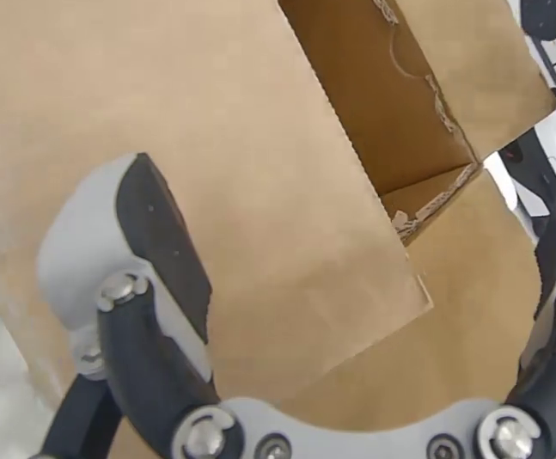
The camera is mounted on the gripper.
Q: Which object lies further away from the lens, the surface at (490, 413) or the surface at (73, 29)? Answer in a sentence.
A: The surface at (73, 29) is further.
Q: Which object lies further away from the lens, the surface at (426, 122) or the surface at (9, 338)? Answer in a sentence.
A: The surface at (426, 122) is further.
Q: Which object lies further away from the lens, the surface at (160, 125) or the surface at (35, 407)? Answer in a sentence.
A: The surface at (35, 407) is further.
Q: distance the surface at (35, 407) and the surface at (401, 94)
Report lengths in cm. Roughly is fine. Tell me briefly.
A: Close to 34 centimetres.
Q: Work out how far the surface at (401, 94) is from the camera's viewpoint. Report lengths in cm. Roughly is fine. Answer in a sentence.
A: It's 34 centimetres away.
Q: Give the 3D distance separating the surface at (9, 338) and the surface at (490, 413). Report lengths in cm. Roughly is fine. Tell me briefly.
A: Somewhere around 30 centimetres.
